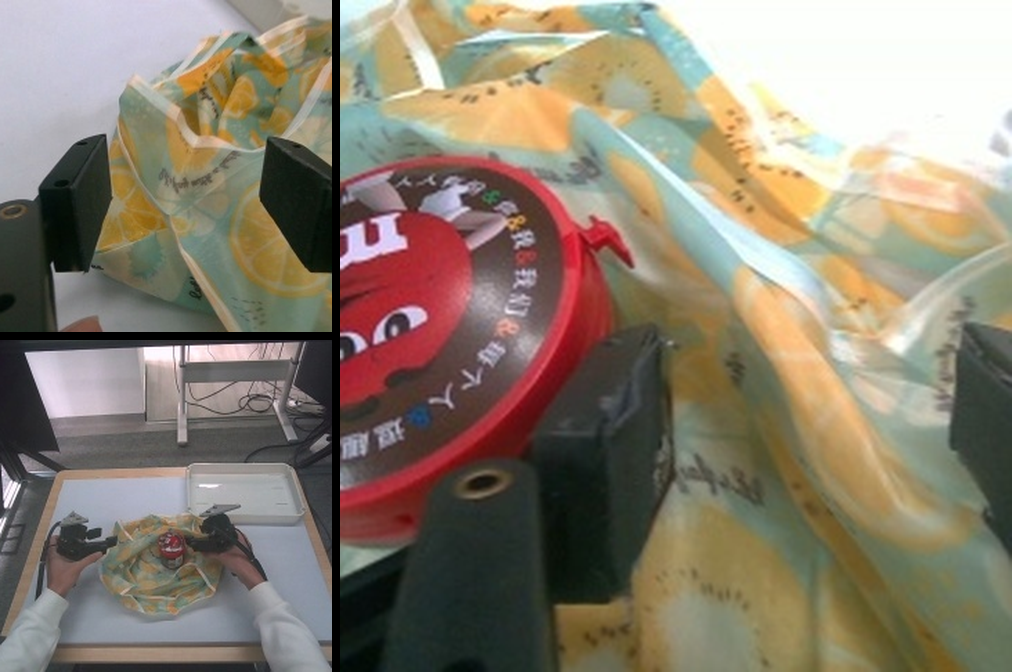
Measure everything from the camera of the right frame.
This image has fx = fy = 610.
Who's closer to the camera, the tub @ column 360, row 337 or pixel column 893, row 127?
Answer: The nearer one is the tub @ column 360, row 337.
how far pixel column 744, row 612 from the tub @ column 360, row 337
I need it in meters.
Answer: Just about 0.079 meters.
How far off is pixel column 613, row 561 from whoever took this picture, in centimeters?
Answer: Looks like 7.0 centimeters.
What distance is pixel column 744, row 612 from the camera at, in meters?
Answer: Roughly 0.112 meters.
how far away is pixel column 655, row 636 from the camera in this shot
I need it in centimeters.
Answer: It's about 11.2 centimeters away.
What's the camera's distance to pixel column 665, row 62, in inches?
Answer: Estimated at 6.7 inches.
